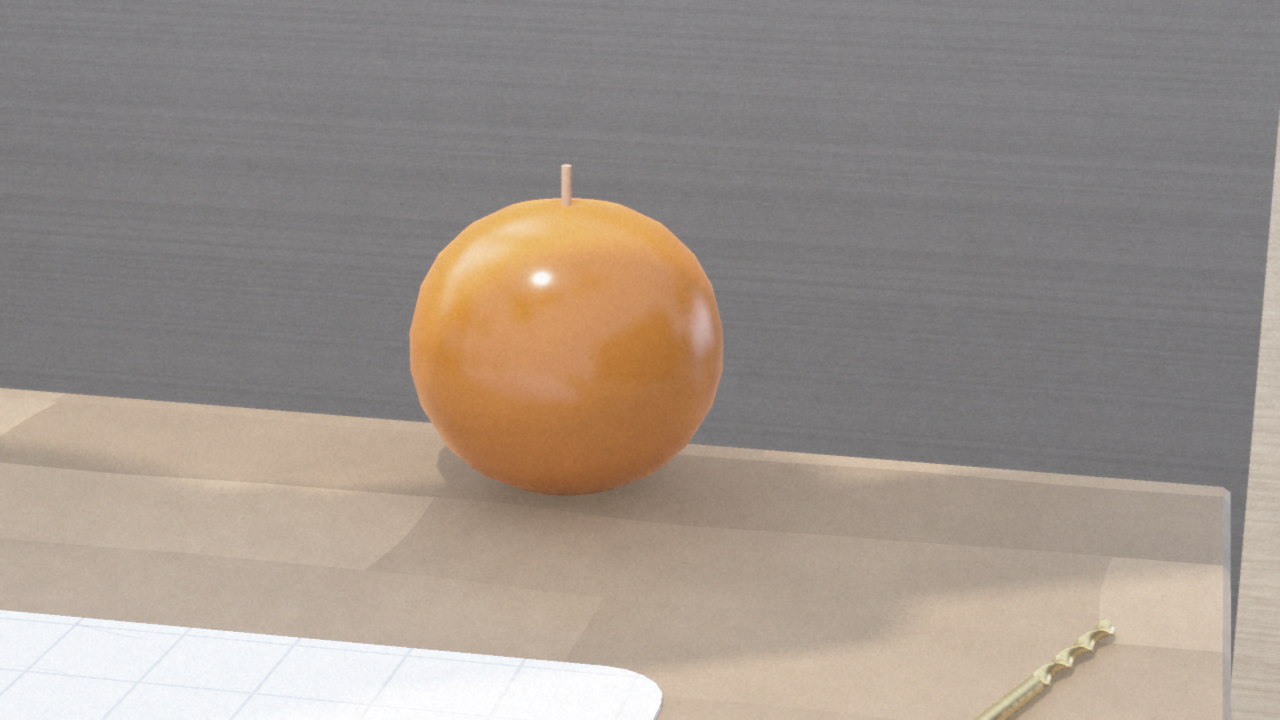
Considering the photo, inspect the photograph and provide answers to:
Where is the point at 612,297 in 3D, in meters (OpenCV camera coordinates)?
(-0.007, -0.015, 0.601)

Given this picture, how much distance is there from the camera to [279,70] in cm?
85.1

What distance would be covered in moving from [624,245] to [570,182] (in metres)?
0.025

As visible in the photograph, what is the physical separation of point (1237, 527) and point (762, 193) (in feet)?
0.636

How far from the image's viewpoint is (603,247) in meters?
0.608

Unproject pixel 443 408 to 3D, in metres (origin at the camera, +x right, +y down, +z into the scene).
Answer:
(-0.049, 0.012, 0.616)

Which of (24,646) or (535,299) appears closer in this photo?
(24,646)

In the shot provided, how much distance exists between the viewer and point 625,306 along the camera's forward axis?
1.974ft

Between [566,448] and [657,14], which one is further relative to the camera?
[657,14]

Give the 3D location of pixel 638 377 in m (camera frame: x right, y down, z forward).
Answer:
(0.000, 0.004, 0.603)

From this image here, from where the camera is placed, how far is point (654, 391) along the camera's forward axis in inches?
23.88

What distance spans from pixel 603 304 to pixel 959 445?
0.265 metres

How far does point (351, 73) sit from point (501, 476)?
264 millimetres

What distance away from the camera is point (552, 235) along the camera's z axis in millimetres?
610

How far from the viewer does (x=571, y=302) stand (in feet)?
1.965

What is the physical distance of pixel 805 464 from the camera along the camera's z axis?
66.3cm

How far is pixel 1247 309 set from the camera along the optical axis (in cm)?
79.9

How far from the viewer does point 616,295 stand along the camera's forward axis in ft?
1.973

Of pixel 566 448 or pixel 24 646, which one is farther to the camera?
pixel 566 448

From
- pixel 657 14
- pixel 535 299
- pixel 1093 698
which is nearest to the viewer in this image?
pixel 1093 698

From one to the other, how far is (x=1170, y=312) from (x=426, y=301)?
0.293 m

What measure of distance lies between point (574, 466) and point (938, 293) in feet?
0.802

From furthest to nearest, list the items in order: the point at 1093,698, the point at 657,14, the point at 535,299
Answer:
the point at 657,14 → the point at 535,299 → the point at 1093,698
